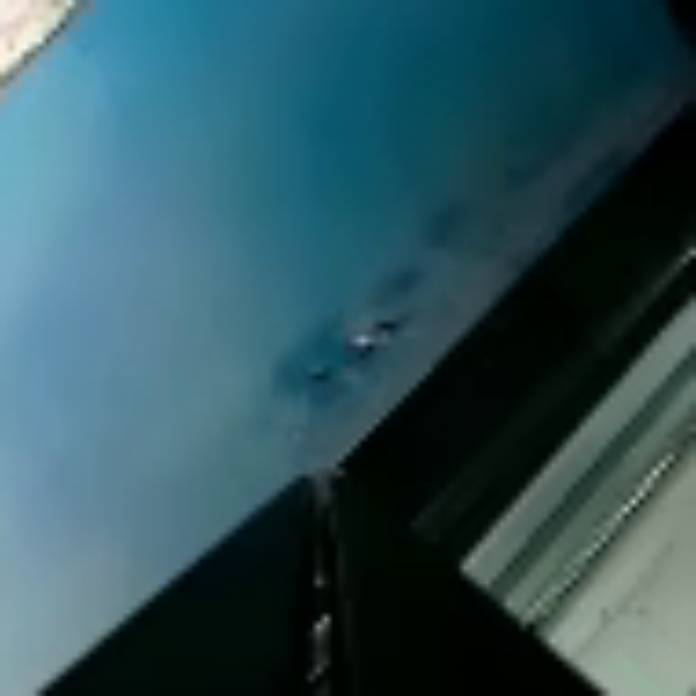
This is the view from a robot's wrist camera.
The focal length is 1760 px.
### Guess how far the spot at (619, 604) is from the lens. In inches, please.
26.5 inches

### From the camera, how far is the spot at (597, 223)? In inches, please.
28.5 inches

### what depth is the spot at (304, 113) at
In inches, please.
26.3 inches

### Which is more close to camera, the spot at (582, 25) or the spot at (10, 663)?
The spot at (10, 663)

### depth of the spot at (692, 487)
In inches, please.
27.9 inches

